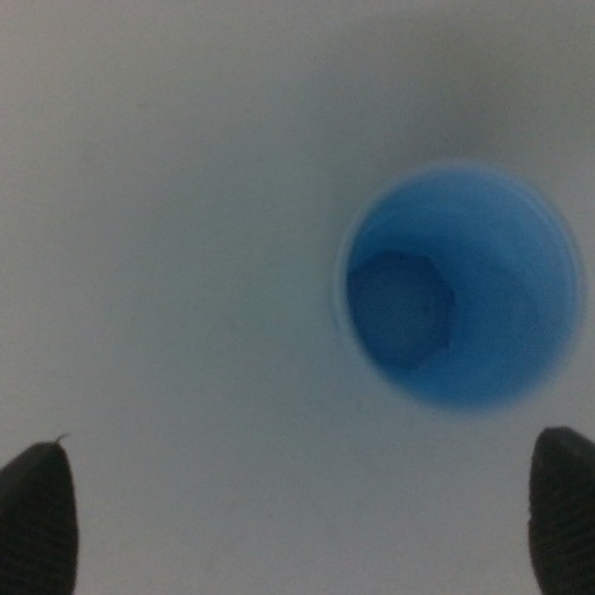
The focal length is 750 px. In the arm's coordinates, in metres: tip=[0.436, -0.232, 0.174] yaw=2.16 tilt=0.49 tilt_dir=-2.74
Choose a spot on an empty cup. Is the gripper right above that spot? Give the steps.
Empty cup: at (463, 285)
Where the gripper would land: (258, 422)
Offset right in the image ≈ 0.077 m
Offset up in the image ≈ 0.046 m
Image right, in the arm's axes = (cos(yaw), sin(yaw)) = (cos(2.16), sin(2.16)) = (-0.556, 0.831)
Image up, in the arm's axes = (-sin(yaw), cos(yaw)) = (-0.831, -0.556)
Move = offset right × image right + offset up × image up = 0.077 × (-0.556, 0.831) + 0.046 × (-0.831, -0.556) = (-0.081, 0.038) m
Goal = tip + move = (0.436, -0.232) + (-0.081, 0.038) = (0.355, -0.194) m
Length of the move = √((-0.081)² + 0.038²) = 0.089 m
Lined up (within 0.02 m)? 0.089 ≥ 0.02, so no
